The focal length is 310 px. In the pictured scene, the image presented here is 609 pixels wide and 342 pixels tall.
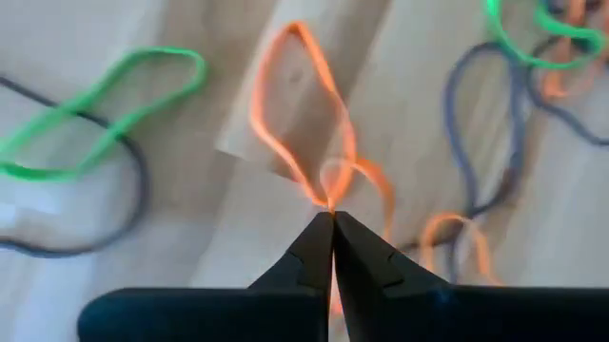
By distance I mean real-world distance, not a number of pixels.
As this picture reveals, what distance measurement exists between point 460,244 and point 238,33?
5.67 inches

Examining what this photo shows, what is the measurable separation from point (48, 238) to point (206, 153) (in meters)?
0.068

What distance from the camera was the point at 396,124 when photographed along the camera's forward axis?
14.4 centimetres

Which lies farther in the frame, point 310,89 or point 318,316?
point 310,89

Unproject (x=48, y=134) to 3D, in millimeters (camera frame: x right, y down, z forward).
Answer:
(-98, -15, 115)

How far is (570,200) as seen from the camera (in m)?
0.167

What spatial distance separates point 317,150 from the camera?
0.137 m

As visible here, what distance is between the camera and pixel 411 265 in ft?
0.220

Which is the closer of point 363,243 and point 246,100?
point 363,243

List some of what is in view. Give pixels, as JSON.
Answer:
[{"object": "strand bunches", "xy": [329, 194]}, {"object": "orange band", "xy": [296, 104]}, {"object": "green band", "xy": [105, 104]}]

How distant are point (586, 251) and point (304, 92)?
0.181m

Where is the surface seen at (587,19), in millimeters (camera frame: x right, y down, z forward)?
(145, -80, 158)

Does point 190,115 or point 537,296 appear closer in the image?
point 537,296

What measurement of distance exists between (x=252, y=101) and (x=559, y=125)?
0.161 metres

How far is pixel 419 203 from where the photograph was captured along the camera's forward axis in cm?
14.9

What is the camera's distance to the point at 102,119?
0.389 ft

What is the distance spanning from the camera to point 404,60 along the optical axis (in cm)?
14.2

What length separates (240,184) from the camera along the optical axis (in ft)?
0.431
